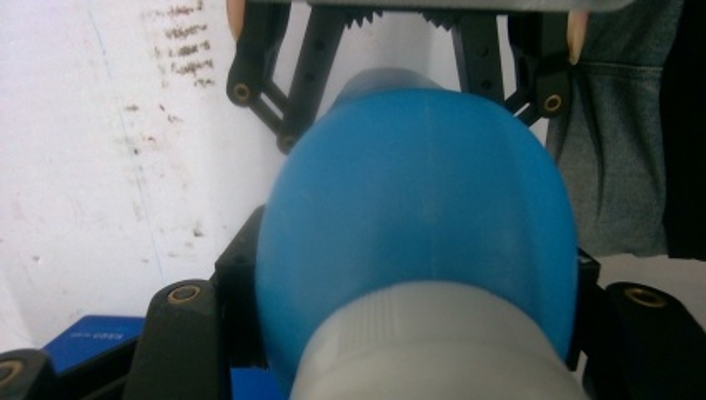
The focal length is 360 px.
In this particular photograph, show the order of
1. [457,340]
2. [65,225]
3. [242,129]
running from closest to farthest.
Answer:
[457,340]
[242,129]
[65,225]

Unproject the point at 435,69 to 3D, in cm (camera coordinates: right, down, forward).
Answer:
(5.3, -8.5, 23.3)

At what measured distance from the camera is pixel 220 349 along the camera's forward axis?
0.193ft

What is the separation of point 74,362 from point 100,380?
281mm

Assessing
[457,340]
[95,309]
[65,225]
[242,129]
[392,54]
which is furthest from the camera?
[95,309]

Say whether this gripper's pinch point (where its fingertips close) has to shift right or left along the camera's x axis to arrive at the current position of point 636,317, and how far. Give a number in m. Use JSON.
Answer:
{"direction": "right", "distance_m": 0.041}

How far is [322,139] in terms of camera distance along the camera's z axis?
0.243 feet

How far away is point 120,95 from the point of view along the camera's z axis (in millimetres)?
256

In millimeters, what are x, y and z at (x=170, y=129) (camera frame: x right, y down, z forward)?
(-133, -52, 262)

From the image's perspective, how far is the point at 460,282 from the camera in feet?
0.215

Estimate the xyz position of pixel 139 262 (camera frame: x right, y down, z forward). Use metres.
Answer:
(-0.182, 0.053, 0.305)

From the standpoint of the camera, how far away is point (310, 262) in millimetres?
69

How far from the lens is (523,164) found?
0.235 feet

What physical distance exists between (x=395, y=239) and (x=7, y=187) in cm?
36.5

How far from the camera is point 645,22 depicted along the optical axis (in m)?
0.304

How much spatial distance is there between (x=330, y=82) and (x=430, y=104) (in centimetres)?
18.1

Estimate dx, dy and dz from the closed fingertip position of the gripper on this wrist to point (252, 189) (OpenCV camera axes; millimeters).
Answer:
(-86, -16, 159)

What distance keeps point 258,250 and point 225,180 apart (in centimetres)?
21.1

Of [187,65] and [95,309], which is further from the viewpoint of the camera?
[95,309]

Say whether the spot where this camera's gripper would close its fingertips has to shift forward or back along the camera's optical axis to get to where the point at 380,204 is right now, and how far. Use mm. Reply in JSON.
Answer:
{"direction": "back", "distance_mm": 45}

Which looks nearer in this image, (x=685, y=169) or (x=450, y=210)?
(x=450, y=210)

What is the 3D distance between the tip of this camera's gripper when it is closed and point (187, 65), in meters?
0.206

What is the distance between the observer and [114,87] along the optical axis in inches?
10.03

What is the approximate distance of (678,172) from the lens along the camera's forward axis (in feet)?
1.047

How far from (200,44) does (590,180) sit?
362mm

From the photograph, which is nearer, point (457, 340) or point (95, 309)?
point (457, 340)
